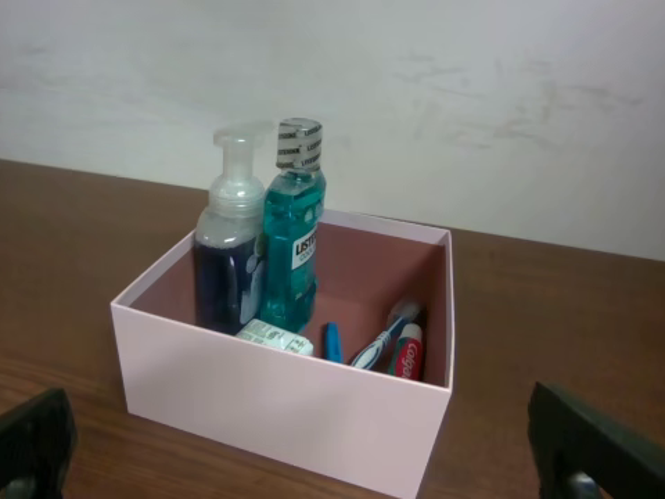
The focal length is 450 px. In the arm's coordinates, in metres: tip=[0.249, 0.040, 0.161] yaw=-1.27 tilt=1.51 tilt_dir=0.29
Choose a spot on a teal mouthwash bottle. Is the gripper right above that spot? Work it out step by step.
Teal mouthwash bottle: pixel (295, 194)
Going straight down, the gripper lands: below the image
Error right in the image ~ 0.007 m
Error up in the image ~ 0.227 m
Image right, in the arm's axes = (cos(yaw), sin(yaw)) = (cos(-1.27), sin(-1.27)) = (0.296, -0.955)
Image up, in the arm's axes = (-sin(yaw), cos(yaw)) = (0.955, 0.296)
Move = error right * image right + error up * image up = 0.007 * (0.296, -0.955) + 0.227 * (0.955, 0.296) = (0.219, 0.061) m
Target = tip + move = (0.249, 0.040) + (0.219, 0.061) = (0.468, 0.101) m
Length of the move = sqrt(0.219**2 + 0.061**2) = 0.227 m
Lined up (within 0.02 m)? 0.227 >= 0.02, so no
